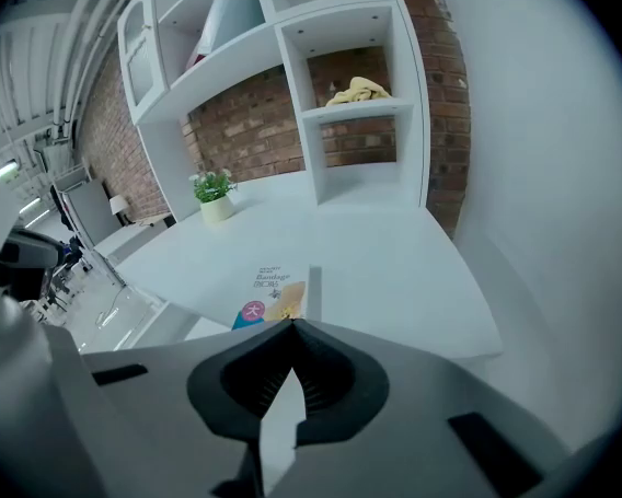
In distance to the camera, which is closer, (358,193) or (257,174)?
(358,193)

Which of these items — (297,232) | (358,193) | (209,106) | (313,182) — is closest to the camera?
(297,232)

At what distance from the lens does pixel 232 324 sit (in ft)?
0.661

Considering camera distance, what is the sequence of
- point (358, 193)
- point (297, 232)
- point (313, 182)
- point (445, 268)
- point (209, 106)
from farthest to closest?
point (209, 106) → point (358, 193) → point (313, 182) → point (297, 232) → point (445, 268)

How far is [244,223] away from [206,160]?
647 millimetres

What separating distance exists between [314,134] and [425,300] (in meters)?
0.498

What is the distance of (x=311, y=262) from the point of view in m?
0.287

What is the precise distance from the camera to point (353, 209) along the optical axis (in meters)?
0.421

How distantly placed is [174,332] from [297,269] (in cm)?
36.0

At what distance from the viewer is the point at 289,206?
527 mm

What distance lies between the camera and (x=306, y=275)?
262mm

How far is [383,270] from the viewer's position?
0.243 m

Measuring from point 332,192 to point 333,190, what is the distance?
1.2cm

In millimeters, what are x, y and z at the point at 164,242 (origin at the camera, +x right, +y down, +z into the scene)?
(-556, -19, 494)

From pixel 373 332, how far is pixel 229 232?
437 mm

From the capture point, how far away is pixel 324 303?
21.4cm

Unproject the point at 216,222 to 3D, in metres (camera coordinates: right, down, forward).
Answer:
(-0.348, -0.095, 0.545)

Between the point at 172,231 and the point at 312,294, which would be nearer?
the point at 312,294

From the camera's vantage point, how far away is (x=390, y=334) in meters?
0.166

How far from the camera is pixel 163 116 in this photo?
44.4cm

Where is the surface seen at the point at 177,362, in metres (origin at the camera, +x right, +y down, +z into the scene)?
(-0.046, 0.041, 0.041)

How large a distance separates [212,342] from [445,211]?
0.908 metres

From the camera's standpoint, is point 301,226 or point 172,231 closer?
point 301,226
